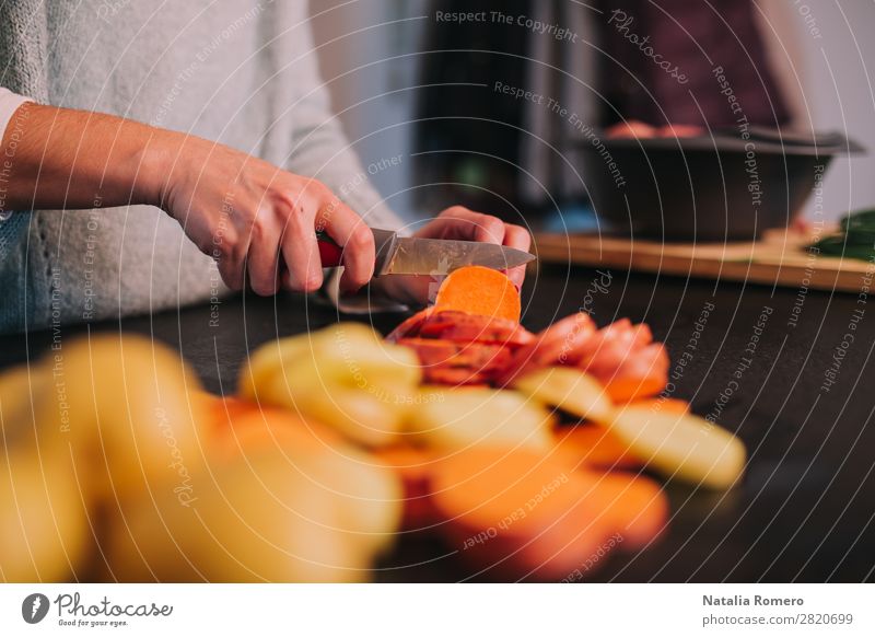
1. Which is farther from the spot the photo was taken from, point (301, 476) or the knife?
The knife.
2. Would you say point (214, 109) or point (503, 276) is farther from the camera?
Point (214, 109).
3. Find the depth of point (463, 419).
665 mm.
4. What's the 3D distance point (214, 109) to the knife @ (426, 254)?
290 mm.
